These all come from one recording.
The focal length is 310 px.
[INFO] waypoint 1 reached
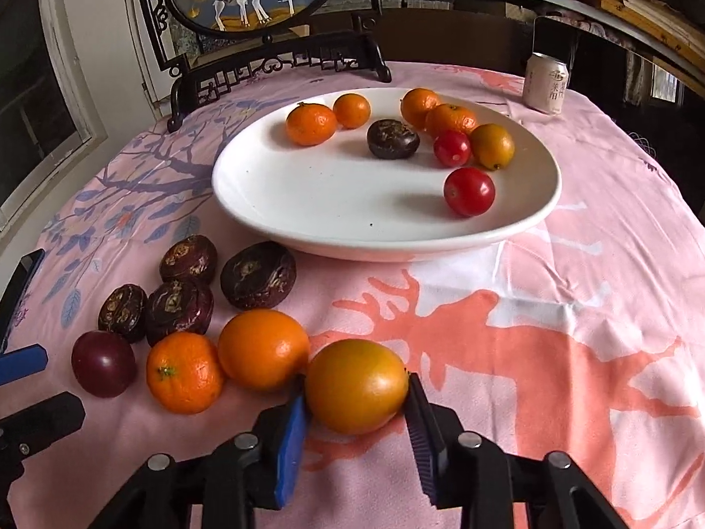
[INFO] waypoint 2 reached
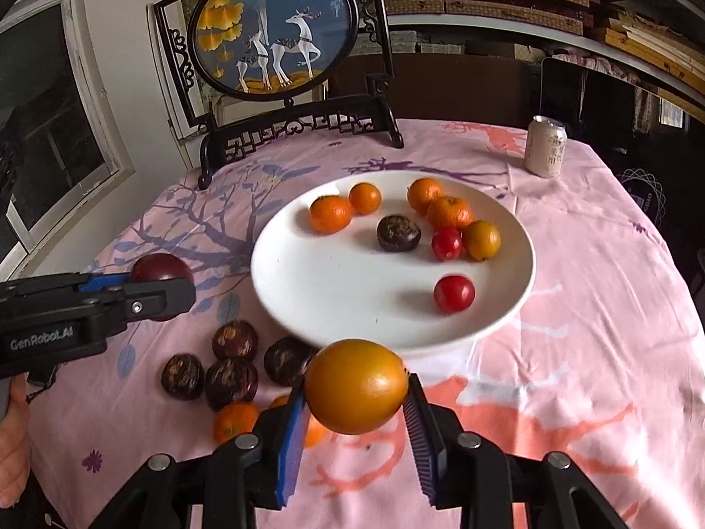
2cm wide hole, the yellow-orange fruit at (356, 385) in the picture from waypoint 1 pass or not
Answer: no
